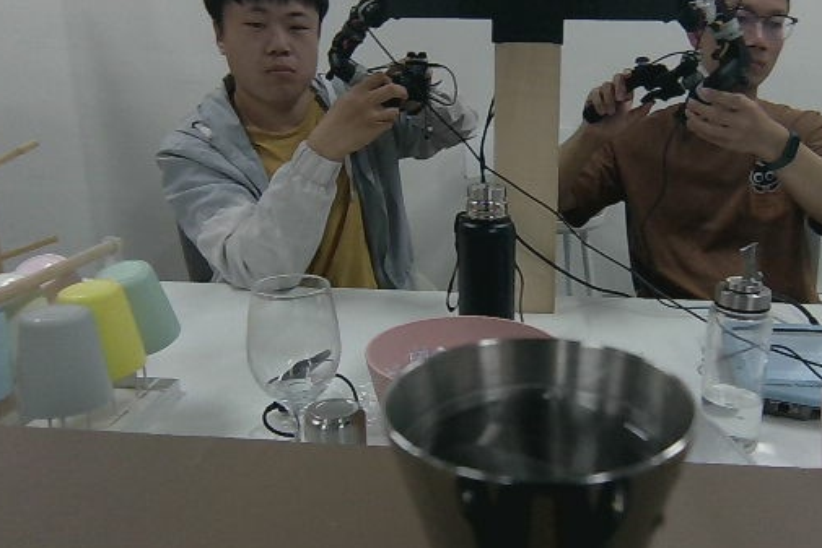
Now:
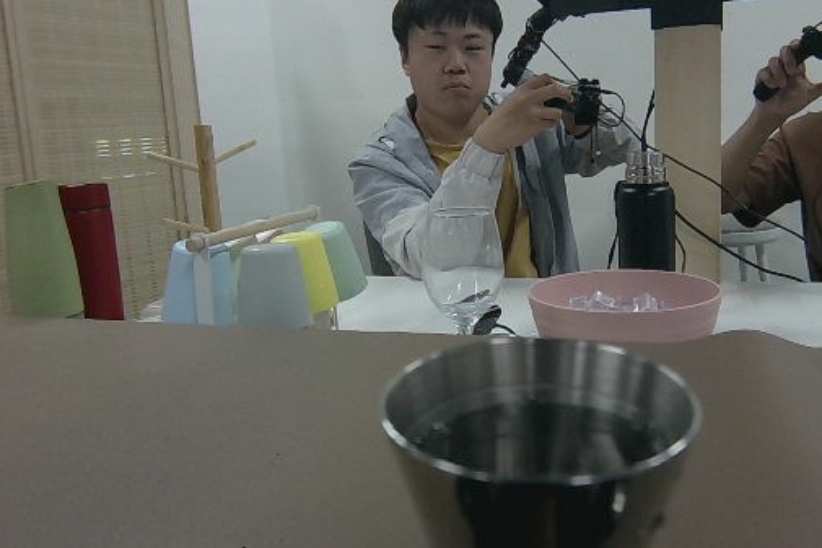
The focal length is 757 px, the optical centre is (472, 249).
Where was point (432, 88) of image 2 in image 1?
[252, 70]
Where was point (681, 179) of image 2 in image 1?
[519, 204]
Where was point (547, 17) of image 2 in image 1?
[381, 13]
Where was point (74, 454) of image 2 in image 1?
out of view
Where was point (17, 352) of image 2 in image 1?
out of view
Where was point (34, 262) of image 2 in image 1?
out of view
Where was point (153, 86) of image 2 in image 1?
out of view
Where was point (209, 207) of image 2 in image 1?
out of view
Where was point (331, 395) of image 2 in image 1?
out of view
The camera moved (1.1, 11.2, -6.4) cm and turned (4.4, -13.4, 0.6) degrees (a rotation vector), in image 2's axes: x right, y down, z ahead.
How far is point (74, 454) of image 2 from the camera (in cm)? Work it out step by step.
Same point in image 1: out of view, so can't triangulate
Estimated depth ≈ 42.1 cm
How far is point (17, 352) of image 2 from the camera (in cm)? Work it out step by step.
Same point in image 1: out of view, so can't triangulate
Estimated depth ≈ 63.0 cm
